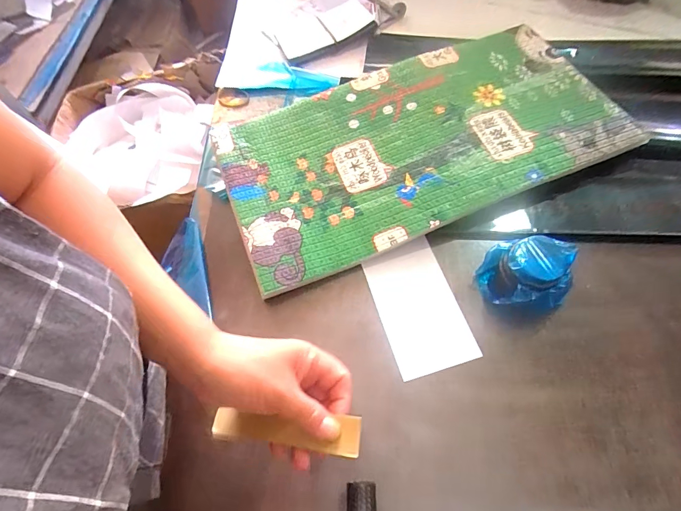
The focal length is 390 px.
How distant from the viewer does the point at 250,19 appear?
3.448 ft

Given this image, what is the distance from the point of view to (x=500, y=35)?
1.875 ft

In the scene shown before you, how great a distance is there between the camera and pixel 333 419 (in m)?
0.307

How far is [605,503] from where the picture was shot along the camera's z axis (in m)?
0.317

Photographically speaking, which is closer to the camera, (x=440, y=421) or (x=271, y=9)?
(x=440, y=421)

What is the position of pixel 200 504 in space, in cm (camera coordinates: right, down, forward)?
(-12.2, 21.6, 34.3)

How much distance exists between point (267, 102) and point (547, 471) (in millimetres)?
568

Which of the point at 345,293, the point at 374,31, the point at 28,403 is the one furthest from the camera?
the point at 374,31

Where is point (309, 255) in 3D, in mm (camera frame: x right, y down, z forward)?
(-35, 0, 440)

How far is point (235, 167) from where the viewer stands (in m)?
0.501

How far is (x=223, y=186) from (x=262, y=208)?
7.0 centimetres

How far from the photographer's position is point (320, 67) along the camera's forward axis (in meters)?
0.702

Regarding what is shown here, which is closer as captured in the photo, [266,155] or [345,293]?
[345,293]

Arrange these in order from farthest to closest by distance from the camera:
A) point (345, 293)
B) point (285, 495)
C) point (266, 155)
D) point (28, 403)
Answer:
point (266, 155), point (345, 293), point (285, 495), point (28, 403)

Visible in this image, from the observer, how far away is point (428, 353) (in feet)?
1.267

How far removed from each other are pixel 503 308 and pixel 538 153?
191 millimetres

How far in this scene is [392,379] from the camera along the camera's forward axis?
0.375 meters

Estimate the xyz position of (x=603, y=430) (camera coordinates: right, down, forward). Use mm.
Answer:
(230, 154, 345)

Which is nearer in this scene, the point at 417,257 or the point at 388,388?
the point at 388,388

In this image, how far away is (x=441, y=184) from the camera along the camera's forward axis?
0.459 meters

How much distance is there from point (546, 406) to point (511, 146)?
0.288 m

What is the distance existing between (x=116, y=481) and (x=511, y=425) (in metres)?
0.307

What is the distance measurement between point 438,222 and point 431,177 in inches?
2.49
